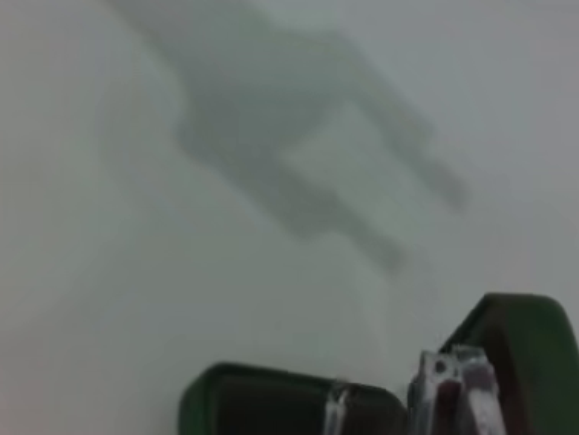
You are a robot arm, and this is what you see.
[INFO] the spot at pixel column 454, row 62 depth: 39 centimetres
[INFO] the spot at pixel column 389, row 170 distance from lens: 33 centimetres
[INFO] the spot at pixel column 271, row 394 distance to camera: 24 centimetres
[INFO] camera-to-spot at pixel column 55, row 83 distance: 28 centimetres
